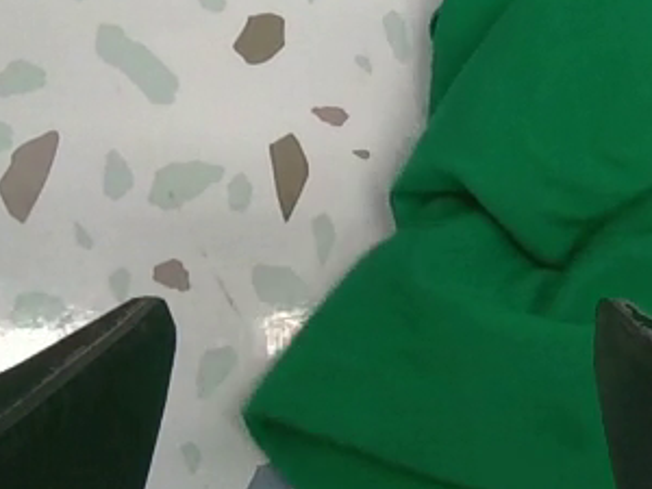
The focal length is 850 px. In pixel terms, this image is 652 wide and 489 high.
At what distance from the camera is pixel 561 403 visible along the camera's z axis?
9.38 inches

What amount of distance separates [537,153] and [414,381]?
0.078 meters

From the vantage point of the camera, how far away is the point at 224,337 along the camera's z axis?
9.77 inches

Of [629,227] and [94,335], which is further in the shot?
[629,227]

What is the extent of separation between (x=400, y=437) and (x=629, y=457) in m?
0.119

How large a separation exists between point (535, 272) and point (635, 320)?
0.448 ft

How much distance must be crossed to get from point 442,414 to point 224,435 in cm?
6.0

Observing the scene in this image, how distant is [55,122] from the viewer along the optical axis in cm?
25.4

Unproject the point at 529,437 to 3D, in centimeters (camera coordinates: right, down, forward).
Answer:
(5.7, 5.4, 23.8)

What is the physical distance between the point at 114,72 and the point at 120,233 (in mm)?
49

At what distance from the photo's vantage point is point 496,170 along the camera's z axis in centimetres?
25.0

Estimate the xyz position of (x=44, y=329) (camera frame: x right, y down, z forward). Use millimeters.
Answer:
(-76, 23, 243)

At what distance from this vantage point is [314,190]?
259 mm

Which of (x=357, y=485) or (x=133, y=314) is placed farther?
(x=357, y=485)

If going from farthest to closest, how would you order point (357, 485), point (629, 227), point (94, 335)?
point (629, 227)
point (357, 485)
point (94, 335)

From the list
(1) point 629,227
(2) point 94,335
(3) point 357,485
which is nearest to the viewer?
(2) point 94,335

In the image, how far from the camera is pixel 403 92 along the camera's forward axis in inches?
10.58

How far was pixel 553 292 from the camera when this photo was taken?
25.5 centimetres

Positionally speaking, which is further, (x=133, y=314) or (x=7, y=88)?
(x=7, y=88)

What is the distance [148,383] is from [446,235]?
13.0cm

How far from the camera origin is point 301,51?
0.267 metres

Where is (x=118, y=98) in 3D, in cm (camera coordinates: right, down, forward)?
(-6.1, -4.4, 25.8)

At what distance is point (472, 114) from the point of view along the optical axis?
0.824 feet
